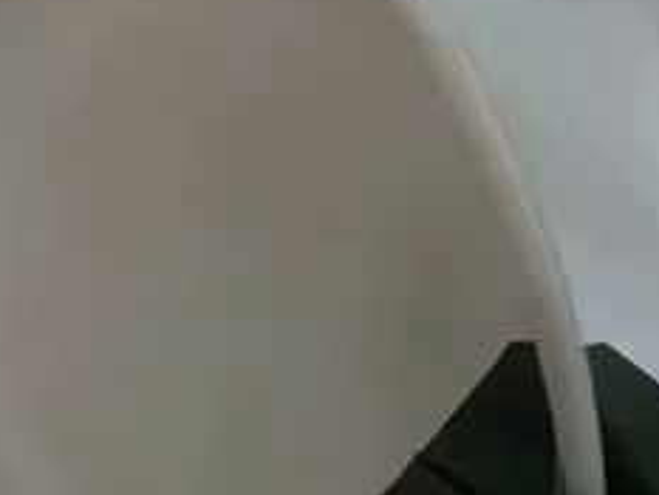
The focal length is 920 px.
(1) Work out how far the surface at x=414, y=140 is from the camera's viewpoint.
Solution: 0.122 m
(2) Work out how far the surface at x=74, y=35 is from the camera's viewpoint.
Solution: 0.142 m
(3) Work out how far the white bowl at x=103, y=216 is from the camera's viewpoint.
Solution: 0.148 m
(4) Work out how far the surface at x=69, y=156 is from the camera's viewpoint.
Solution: 0.148 m
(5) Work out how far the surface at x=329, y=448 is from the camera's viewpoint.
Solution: 0.136 m
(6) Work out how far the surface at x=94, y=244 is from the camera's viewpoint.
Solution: 0.149 m
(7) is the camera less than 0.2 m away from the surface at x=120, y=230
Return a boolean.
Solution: True
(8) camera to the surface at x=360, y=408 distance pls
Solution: 0.133 m
